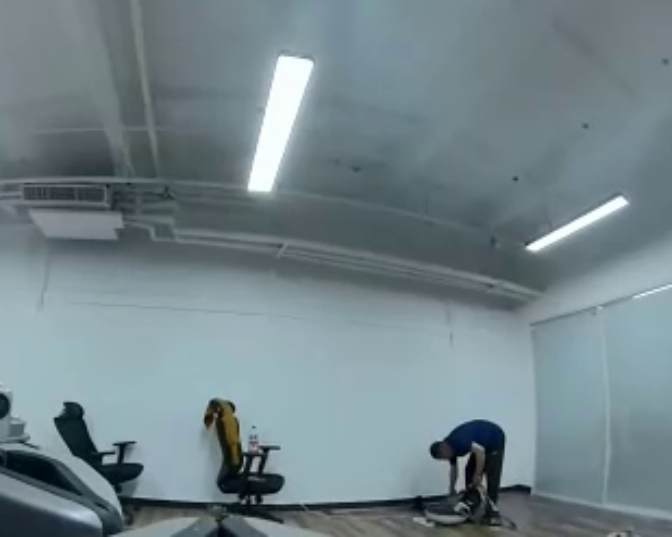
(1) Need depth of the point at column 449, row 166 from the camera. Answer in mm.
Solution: about 4093mm
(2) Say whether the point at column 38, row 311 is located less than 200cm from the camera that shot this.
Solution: nope
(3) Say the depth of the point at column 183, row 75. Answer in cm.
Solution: about 247.5cm
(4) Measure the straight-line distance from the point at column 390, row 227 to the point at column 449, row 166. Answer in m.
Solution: about 1.095m
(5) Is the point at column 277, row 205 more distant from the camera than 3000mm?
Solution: yep
